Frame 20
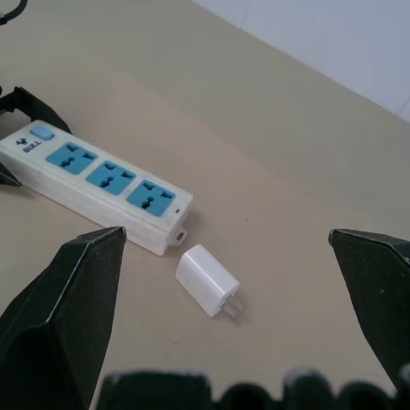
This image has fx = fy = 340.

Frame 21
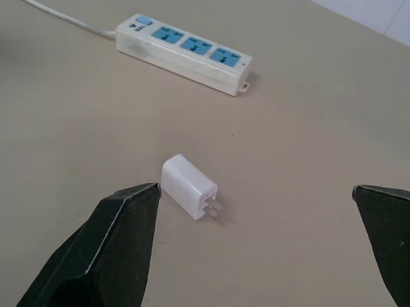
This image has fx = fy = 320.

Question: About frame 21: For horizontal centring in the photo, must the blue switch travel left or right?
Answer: right

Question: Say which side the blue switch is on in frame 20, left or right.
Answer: left

